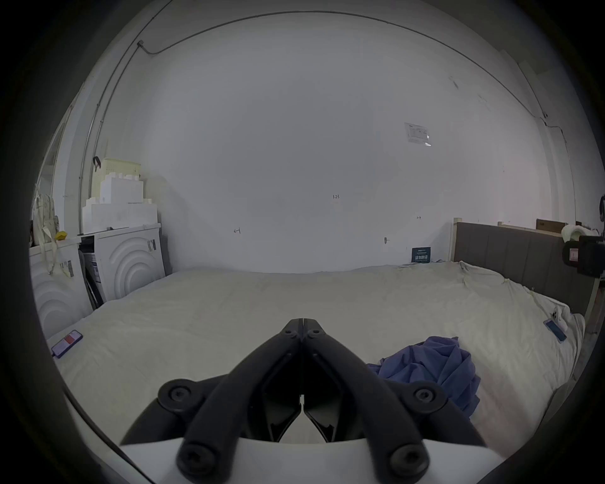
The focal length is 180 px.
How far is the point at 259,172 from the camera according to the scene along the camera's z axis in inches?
42.24

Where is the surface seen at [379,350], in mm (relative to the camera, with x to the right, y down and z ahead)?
(199, 281, 383)

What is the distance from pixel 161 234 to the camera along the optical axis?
1150 mm

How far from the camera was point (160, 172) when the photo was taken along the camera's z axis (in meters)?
1.071

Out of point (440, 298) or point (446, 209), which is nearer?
point (440, 298)

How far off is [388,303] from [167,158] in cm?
173.6

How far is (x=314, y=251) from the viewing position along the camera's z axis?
3.735ft

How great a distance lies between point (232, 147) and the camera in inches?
41.18

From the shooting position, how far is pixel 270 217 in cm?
111.5

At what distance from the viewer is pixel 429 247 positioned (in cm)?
112.2

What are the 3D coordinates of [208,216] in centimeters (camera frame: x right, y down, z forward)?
(-65.6, -18.2, 112.1)

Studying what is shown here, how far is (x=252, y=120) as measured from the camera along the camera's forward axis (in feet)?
3.323

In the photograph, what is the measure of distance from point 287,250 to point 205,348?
2.664 feet

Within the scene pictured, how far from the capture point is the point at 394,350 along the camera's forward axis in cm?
37.1

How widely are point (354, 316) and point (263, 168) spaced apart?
98.5 centimetres

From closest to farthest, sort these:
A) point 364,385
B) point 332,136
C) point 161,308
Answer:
point 364,385, point 161,308, point 332,136

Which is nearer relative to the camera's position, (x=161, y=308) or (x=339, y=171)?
(x=161, y=308)

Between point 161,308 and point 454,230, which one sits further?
point 454,230

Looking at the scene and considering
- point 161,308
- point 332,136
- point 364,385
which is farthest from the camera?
point 332,136

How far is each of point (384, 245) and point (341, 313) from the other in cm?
71.3

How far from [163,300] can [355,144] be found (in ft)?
4.529

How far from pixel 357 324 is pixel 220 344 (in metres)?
0.414

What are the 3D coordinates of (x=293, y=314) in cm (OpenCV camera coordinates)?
(-3.4, 25.2, 59.6)
